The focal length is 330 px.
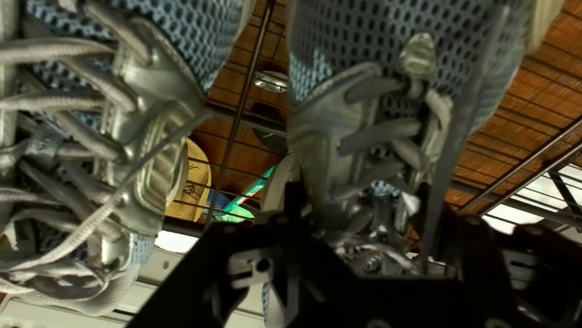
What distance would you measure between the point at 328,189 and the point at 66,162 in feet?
0.317

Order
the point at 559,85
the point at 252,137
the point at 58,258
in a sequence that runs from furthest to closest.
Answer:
the point at 252,137
the point at 559,85
the point at 58,258

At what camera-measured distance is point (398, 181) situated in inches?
5.37

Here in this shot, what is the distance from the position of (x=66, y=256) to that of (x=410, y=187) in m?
0.130

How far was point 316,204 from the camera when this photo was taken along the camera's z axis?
14.1cm

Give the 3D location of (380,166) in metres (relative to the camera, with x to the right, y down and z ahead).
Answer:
(0.035, 0.000, 0.133)

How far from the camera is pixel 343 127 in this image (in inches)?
4.98

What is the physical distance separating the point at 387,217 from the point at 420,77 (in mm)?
60

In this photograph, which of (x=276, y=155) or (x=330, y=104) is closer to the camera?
(x=330, y=104)

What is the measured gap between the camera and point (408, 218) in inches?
5.88

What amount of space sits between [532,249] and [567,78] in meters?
0.484

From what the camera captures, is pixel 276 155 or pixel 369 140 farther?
pixel 276 155

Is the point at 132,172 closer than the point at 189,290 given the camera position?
No

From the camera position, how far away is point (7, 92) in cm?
10.7

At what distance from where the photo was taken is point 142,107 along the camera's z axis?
113 mm

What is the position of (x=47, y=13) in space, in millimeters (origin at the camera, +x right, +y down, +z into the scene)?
(-73, -45, 100)

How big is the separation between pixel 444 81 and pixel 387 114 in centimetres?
2.3

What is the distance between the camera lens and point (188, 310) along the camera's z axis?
8.2cm

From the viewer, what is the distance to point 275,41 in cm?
48.6

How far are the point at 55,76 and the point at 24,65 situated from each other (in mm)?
10

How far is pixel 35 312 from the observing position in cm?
148.5

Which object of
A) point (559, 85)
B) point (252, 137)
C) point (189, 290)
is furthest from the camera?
point (252, 137)

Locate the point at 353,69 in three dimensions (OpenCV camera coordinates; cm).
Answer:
(2.1, -3.4, 11.9)
